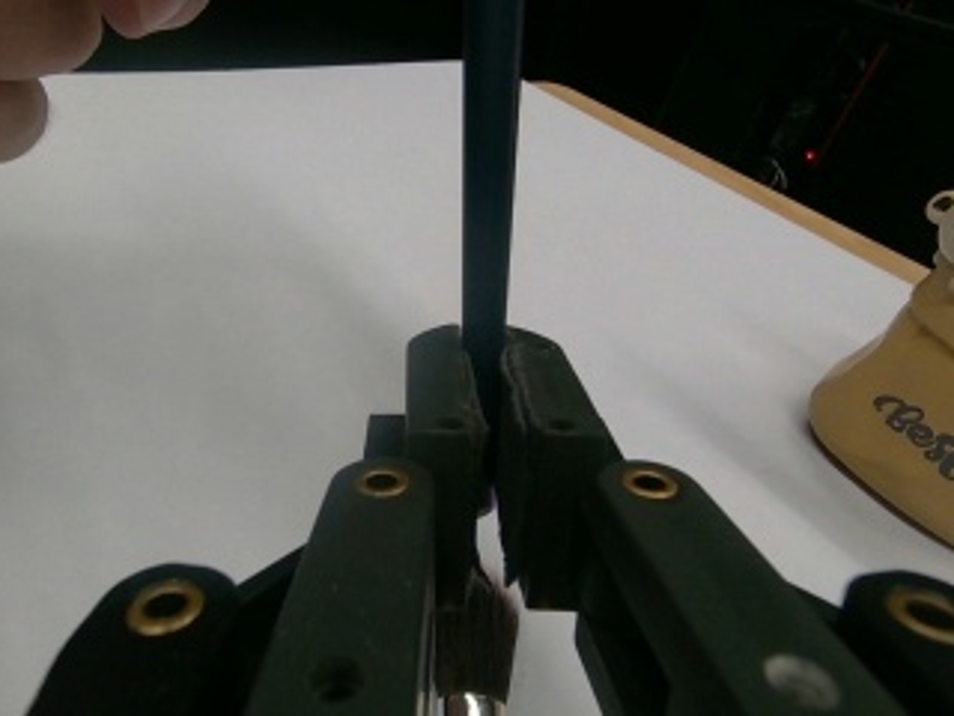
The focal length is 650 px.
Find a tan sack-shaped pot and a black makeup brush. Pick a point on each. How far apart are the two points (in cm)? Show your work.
Tan sack-shaped pot: pixel (934, 404), depth ≈ 19.9 cm
Black makeup brush: pixel (478, 627), depth ≈ 15.3 cm
Offset in the image plane ≈ 15.4 cm
Depth offset = 19.9 − 15.3 = 4.6 cm
Distance = √(offset in the image plane² + depth offset²) = √(15.4² + 4.6²) = 16.1 cm
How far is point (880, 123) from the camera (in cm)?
159.4
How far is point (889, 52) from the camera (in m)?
1.60
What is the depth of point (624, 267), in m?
0.33
